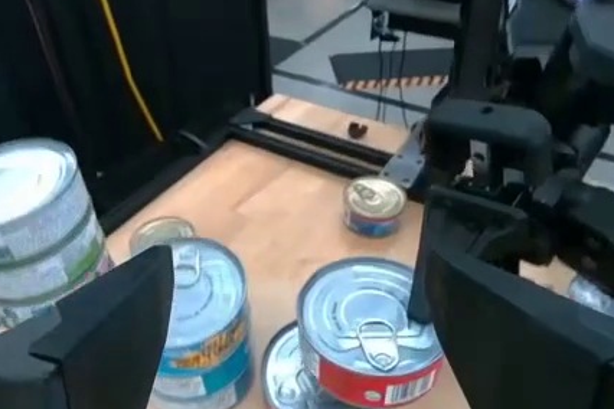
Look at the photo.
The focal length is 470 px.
Q1. Which vertical image direction should the gripper follow to keep its distance from the silver tin at x=288, y=376?
A1. up

Q2. Determine whether the red-labelled tin at x=371, y=337 must be displaced right or left in the image frame to align with the gripper.
A2. left

Q3. Along the gripper's pointing axis, does a displacement of 30 cm bring the fingertips beyond the plane level with the silver tin at x=288, y=376?
A3. yes

Q4. Given the location of the red-labelled tin at x=371, y=337, what camera-frame translation (left/right, up/down, forward/back) would bring the silver tin at x=288, y=376 to it? Measure in cm. No need to be exact. Count right and down and forward as positive.
A4. 4, -4, -5

